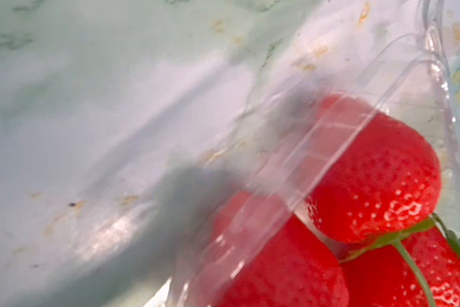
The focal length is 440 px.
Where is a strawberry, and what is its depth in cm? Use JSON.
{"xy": [377, 191], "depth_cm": 12.6}
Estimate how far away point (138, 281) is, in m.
0.113
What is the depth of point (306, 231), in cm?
12.7
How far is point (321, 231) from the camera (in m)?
0.136
